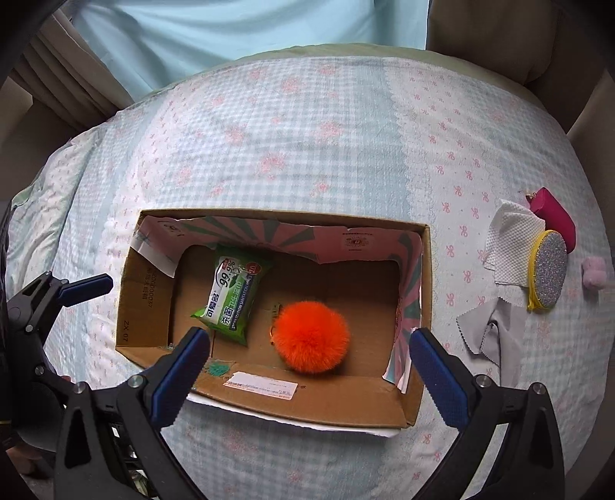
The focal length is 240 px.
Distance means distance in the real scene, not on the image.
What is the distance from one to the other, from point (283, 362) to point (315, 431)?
99 millimetres

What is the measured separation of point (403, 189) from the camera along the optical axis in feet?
0.956

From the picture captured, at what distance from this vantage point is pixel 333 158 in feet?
1.042

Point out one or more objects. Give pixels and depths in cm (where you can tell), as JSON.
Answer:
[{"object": "cardboard box", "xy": [308, 404], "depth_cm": 17.4}, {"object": "pouch", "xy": [550, 269]}, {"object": "pompom", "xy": [311, 337], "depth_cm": 20.8}, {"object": "bedspread", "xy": [308, 135], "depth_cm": 33.4}, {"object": "tissue", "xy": [507, 242], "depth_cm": 22.9}, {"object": "cloth", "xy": [496, 327], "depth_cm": 21.9}]

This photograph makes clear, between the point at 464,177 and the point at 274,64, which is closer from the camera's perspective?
the point at 464,177

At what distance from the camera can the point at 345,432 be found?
22.8cm

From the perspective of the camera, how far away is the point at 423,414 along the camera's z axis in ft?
0.715

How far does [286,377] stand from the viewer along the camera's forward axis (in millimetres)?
221

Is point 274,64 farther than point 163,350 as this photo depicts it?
Yes

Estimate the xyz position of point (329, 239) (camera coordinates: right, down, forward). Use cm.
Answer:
(2.0, -2.2, 21.8)

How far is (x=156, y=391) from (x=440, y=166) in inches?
15.16

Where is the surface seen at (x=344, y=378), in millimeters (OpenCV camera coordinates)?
(38, 121, 228)

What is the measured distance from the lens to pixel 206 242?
28.4 centimetres

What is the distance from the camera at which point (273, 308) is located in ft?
0.920

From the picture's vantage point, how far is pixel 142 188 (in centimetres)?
38.6

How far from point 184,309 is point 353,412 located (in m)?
0.255

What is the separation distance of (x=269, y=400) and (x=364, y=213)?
0.240 metres

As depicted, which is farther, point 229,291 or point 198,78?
point 198,78
